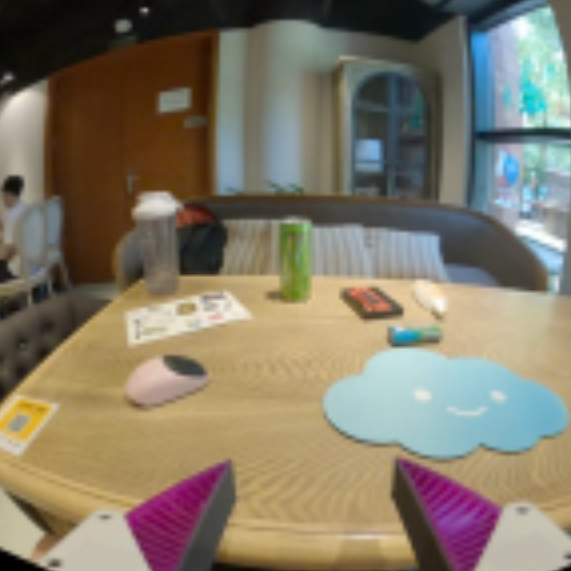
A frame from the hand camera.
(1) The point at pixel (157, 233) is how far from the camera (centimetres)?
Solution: 66.7
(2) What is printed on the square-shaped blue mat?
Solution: It is cloud-shaped; a smiling face.
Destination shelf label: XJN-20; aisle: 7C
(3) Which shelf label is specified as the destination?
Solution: The destination shelf label is XJN-20.
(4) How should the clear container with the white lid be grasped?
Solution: Grip its body, not the lid, and keep it upright.
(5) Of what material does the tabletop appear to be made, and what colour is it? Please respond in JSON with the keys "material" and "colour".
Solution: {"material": "wood", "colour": "light brown"}
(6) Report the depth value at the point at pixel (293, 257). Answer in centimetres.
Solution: 63.8
